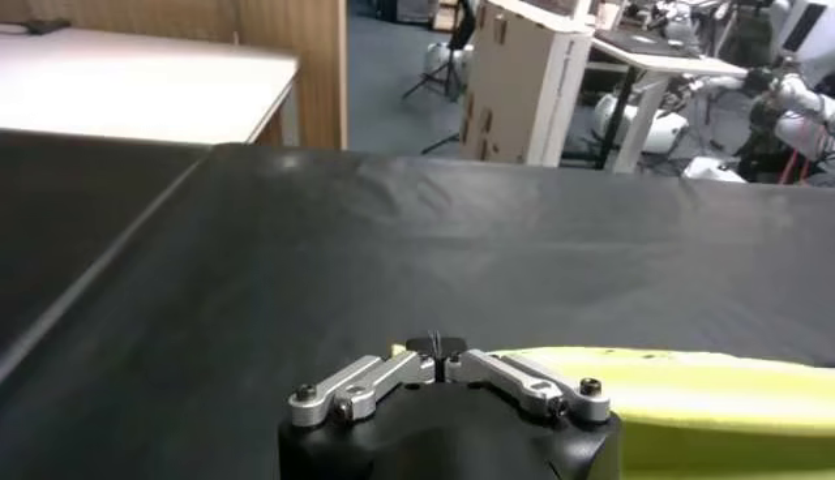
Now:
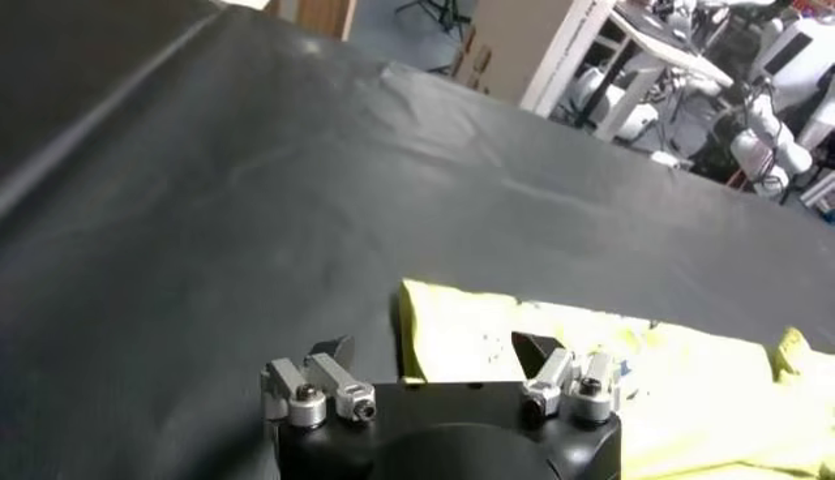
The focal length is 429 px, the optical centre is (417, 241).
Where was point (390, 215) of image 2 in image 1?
[369, 312]
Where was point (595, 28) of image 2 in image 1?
[581, 63]
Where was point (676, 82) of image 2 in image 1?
[692, 86]
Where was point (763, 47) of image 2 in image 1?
[775, 28]
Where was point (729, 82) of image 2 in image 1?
[744, 73]
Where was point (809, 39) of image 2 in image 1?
[822, 7]
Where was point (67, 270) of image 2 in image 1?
[39, 445]
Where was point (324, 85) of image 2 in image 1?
[302, 196]
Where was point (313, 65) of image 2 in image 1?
[292, 179]
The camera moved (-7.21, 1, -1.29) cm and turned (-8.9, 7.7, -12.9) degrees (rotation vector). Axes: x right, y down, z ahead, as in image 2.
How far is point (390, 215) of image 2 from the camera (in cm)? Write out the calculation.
In image 1: (369, 312)
Lens distortion: small
With the camera's turn undone = (369, 312) rotated by (8.9, -7.7, 12.9) degrees = (303, 227)
Disparity in x = 303 - 390 = -87 px
Pixels from centre = 303 - 417 = -114 px
Depth = (focal length · move right - pixels from centre · move ahead) / disparity = (429 · (-7.21) - (-114) · (-1.29)) / (-87) = (-3093.09 - 147.06) / (-87) = -3240.15 / (-87) = 37.2 cm
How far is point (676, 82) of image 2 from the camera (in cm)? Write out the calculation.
In image 1: (692, 86)
Lens distortion: small
With the camera's turn undone = (692, 86) rotated by (8.9, -7.7, 12.9) degrees = (663, 82)
Disparity in x = 663 - 676 = -13 px
Pixels from centre = 663 - 417 = 246 px
Depth = (focal length · move right - pixels from centre · move ahead) / disparity = (429 · (-7.21) - 246 · (-1.29)) / (-13) = (-3093.09 - (-317.34)) / (-13) = -2775.75 / (-13) = 213.5 cm
